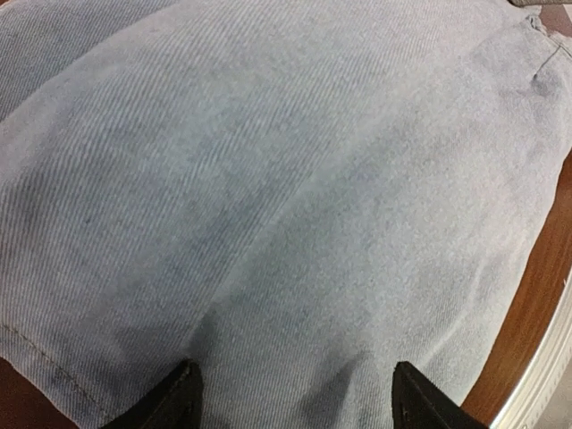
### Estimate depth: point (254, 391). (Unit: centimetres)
I'd say 10.0 centimetres.

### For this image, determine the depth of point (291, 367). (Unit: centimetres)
It's about 10.4 centimetres away.

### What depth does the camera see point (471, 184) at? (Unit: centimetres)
I'd estimate 13.6 centimetres.

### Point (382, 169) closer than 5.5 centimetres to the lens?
no

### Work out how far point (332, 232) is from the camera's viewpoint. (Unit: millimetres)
Close to 108 millimetres.

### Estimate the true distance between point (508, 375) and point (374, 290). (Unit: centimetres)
Around 18.3 centimetres.

